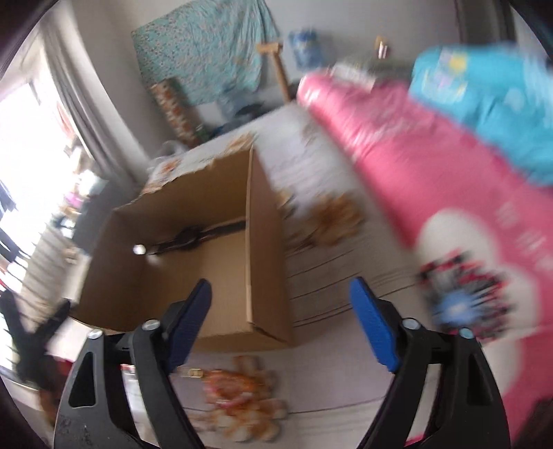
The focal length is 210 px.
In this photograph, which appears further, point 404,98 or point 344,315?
point 404,98

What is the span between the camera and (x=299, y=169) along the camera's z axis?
0.366m

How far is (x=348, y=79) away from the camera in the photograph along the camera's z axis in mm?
555

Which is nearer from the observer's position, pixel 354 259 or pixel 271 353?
pixel 271 353

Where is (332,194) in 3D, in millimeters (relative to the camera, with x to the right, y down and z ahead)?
(71, -47, 294)

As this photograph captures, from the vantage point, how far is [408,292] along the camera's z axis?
0.567 ft

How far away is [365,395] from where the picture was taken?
135 millimetres

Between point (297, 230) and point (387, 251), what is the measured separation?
122mm

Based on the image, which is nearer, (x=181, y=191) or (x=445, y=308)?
(x=445, y=308)

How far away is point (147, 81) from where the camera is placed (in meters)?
1.400

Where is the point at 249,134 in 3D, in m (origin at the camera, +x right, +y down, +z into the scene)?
(-0.090, -0.258, 0.543)

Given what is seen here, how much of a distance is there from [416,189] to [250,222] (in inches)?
8.51

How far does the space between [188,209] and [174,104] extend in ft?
6.037

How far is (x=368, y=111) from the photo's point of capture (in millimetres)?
388

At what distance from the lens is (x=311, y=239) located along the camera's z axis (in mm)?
268

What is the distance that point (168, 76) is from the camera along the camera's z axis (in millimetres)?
1431

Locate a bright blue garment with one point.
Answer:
[484, 113]

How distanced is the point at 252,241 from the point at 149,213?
0.258 metres
